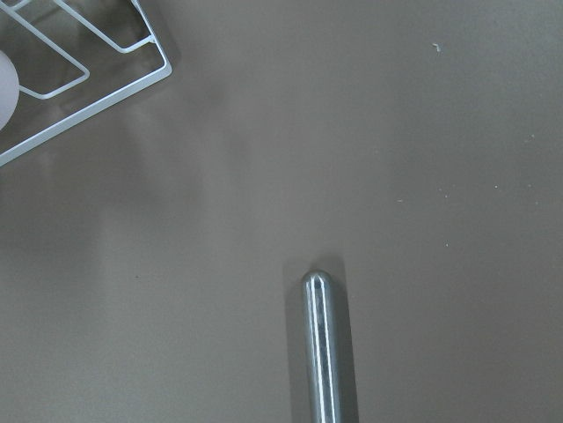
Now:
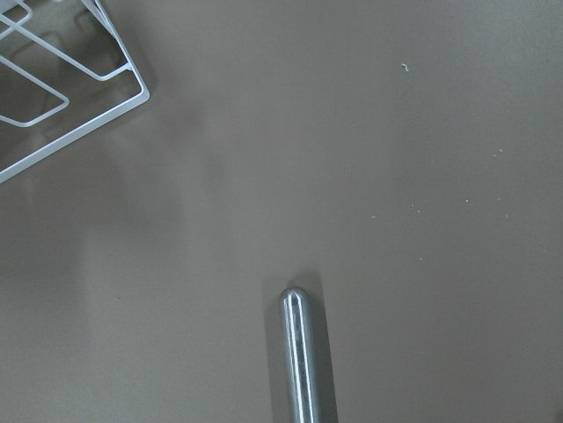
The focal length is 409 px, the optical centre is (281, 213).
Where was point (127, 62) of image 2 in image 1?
[150, 34]
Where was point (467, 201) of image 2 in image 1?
[497, 187]
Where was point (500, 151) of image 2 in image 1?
[533, 136]
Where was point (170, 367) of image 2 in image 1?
[187, 348]
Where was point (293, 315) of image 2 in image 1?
[316, 299]
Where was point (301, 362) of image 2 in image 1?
[323, 346]
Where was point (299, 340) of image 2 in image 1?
[321, 324]
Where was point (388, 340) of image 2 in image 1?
[411, 327]
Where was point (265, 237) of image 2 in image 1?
[287, 218]
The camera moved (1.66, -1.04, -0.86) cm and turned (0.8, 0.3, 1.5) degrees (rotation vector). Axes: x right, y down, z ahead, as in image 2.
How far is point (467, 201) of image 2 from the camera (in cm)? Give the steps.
Match in image 1: (497, 187)
Lens distortion: small
Corrected for the turn = (497, 187) rotated by (-0.8, -0.3, -1.5) degrees = (493, 187)
Shift in x = 493 − 467 = 26 px
Pixels from centre = 493 − 281 = 212 px
Depth = (focal length × move right − pixels from centre × move ahead) ÷ shift = (409 × 1.66 − 212 × (-0.86)) ÷ 26 = (678.94 − (-182.32)) ÷ 26 = 861.26 ÷ 26 = 33.1 cm
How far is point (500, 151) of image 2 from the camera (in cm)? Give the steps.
Match in image 1: (533, 136)
Lens distortion: small
Corrected for the turn = (533, 136) rotated by (-0.8, -0.3, -1.5) degrees = (527, 136)
Shift in x = 527 − 500 = 27 px
Pixels from centre = 527 − 281 = 246 px
Depth = (focal length × move right − pixels from centre × move ahead) ÷ shift = (409 × 1.66 − 246 × (-0.86)) ÷ 27 = (678.94 − (-211.56)) ÷ 27 = 890.5 ÷ 27 = 33.0 cm
